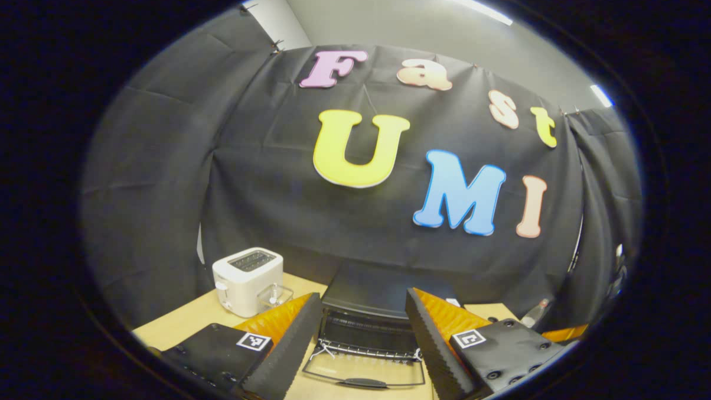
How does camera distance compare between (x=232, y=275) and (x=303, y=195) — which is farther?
(x=303, y=195)

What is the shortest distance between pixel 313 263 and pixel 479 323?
2.268ft

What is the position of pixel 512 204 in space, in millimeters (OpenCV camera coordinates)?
(630, 9, 563)

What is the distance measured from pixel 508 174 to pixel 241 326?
2.846 feet

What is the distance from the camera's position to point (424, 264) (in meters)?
0.62

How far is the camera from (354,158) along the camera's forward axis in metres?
0.66

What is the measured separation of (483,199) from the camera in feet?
1.95

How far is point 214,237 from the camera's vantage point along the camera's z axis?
0.75 meters

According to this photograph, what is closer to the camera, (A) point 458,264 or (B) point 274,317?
(B) point 274,317

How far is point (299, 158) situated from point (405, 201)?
1.377 ft

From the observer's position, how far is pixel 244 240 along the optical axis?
2.414 ft

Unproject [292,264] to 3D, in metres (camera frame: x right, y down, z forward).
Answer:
(-0.262, 0.297, 0.702)

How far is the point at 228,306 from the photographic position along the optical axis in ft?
1.14

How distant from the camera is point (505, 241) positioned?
569 mm

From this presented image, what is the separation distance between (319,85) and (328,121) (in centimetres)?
24.5

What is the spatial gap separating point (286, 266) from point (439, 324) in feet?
2.46

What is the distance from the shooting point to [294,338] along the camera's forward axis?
73 mm

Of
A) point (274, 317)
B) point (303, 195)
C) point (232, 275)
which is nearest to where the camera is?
point (274, 317)

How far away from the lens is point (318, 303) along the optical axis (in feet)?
0.42

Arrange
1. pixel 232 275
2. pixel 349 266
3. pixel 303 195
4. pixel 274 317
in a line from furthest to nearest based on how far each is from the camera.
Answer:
pixel 303 195, pixel 349 266, pixel 232 275, pixel 274 317

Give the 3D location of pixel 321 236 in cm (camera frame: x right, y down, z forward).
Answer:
(-12.5, 15.2, 67.4)

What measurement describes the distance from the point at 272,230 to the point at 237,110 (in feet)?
2.29

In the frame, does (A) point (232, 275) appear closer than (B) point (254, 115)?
Yes
